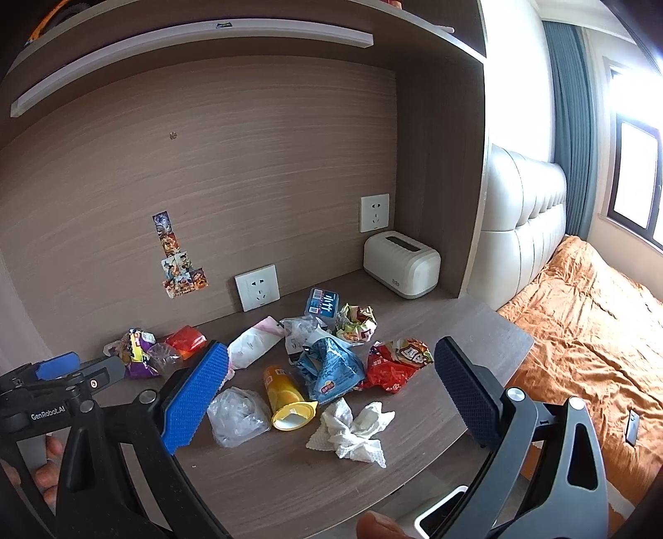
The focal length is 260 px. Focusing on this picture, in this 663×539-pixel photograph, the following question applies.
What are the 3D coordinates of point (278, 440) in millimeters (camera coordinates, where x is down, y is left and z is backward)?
(220, 69, -276)

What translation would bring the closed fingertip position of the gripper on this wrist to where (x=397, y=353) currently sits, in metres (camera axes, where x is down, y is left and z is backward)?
(0.068, -0.085, -0.180)

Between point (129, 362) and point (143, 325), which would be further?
point (143, 325)

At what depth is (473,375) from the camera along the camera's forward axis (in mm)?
77

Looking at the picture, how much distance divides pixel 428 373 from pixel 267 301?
13.80 inches

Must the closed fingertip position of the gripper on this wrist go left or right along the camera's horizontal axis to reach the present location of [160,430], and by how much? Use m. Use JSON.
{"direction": "left", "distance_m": 0.054}

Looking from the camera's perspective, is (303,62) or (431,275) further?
(431,275)

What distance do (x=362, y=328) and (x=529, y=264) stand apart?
89.2 centimetres

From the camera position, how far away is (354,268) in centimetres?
63.4

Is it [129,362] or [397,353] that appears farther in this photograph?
[129,362]

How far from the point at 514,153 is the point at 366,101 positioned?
2.135 ft

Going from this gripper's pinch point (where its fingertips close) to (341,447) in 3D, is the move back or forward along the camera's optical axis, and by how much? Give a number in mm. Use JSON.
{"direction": "forward", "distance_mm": 110}

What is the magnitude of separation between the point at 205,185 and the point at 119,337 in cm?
36.1

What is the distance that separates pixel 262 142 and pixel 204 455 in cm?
49.6

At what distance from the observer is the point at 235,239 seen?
44.7cm

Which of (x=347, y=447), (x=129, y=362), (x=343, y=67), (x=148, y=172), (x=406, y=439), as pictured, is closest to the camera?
(x=347, y=447)

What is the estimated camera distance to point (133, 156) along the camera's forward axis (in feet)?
0.927

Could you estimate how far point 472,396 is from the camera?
0.074 meters

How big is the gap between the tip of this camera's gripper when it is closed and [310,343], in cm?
25.7

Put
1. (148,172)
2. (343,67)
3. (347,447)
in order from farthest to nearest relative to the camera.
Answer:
(343,67) > (148,172) > (347,447)

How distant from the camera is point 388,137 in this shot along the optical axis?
0.519 m

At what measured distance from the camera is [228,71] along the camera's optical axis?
30.0cm

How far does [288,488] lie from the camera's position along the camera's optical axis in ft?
0.709

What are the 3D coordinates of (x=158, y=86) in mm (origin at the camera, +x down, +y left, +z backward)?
(-294, 274, -249)

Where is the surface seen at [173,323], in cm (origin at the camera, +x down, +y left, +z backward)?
(10.4, 32.0, -44.0)

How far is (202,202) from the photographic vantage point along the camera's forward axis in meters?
0.385

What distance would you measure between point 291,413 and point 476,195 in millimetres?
474
